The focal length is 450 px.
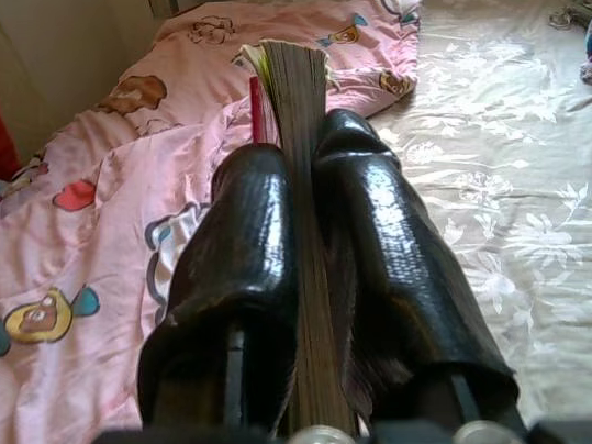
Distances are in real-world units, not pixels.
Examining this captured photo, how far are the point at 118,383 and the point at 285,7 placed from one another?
107.4 centimetres

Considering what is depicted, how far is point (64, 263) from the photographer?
54.0 centimetres

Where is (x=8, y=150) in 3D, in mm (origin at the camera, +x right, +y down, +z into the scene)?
(-555, -138, 826)

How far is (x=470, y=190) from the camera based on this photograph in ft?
2.124

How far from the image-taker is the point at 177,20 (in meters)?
1.144

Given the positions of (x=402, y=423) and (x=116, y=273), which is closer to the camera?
(x=402, y=423)

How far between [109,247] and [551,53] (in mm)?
949

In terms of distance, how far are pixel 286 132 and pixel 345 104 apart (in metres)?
0.709

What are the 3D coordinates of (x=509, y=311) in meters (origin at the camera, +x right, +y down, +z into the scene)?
(0.239, 0.100, 0.498)

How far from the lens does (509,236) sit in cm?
57.9

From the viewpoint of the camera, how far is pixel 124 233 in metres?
0.562

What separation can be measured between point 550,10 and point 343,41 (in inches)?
21.04

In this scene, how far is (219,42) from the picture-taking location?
1.060m

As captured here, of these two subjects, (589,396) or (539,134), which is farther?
(539,134)

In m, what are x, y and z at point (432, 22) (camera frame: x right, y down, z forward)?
(0.344, -0.506, 1.093)

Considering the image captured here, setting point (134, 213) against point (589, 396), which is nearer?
point (589, 396)

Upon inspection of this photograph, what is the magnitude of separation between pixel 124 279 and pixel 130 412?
6.27 inches

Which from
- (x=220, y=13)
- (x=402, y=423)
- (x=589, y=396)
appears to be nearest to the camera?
(x=402, y=423)

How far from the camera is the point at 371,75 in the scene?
79.8 cm

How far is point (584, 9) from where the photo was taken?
96.1cm

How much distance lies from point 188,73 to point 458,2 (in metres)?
0.763

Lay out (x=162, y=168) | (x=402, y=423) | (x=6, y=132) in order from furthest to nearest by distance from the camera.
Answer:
1. (x=6, y=132)
2. (x=162, y=168)
3. (x=402, y=423)

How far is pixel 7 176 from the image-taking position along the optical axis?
84.3 cm
